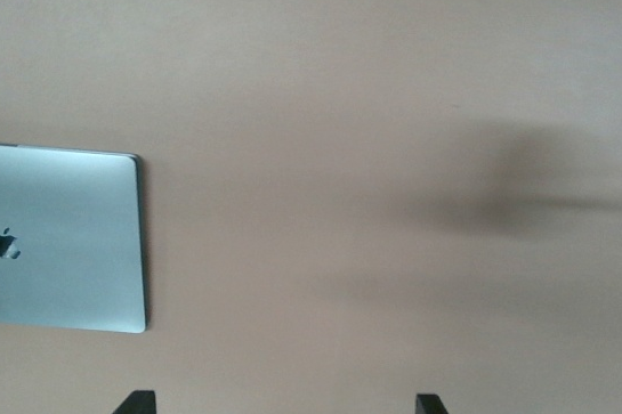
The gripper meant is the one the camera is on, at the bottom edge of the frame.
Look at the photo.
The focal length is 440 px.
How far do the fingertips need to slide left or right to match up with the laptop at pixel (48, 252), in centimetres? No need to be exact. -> Left by 29 cm.
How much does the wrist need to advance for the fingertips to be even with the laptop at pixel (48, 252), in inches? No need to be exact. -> 13 in.
